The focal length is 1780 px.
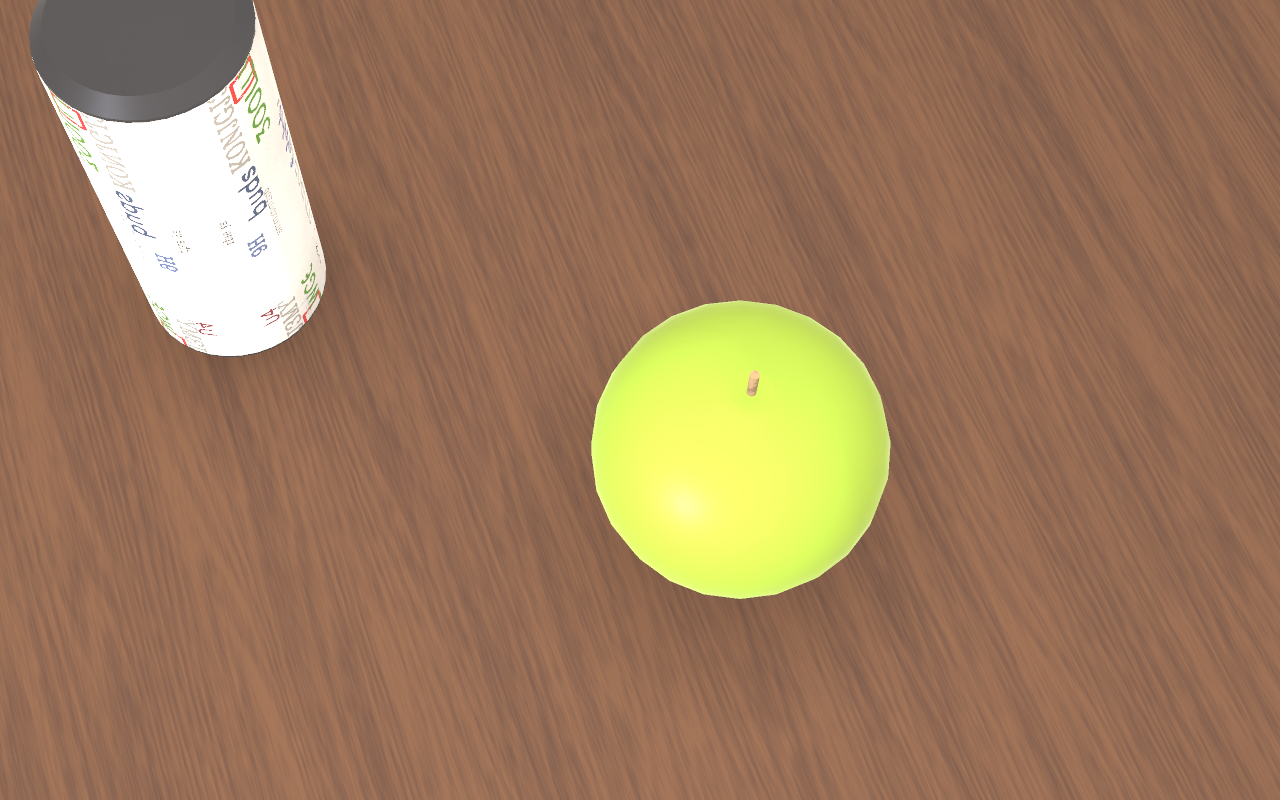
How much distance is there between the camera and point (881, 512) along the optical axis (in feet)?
1.693

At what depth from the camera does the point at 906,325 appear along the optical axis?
541 millimetres

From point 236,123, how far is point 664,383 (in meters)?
0.124

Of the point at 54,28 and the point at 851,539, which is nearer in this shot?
the point at 54,28

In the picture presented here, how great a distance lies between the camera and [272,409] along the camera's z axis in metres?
0.524

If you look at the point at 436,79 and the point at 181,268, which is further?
the point at 436,79

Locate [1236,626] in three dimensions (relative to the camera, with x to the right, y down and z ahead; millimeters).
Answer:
(169, 64, 505)

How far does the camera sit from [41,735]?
483mm

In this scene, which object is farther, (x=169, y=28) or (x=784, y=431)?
(x=784, y=431)

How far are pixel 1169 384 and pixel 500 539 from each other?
20.6 centimetres

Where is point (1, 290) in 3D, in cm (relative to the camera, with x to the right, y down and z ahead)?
(-19.3, -3.3, 53.8)

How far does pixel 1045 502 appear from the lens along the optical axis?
51.9 centimetres

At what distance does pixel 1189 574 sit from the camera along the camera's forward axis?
0.511m

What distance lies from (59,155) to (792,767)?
29.4cm

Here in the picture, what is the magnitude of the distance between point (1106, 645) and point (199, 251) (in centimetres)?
27.2

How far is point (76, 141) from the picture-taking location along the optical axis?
434mm

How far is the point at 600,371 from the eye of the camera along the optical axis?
0.532 meters
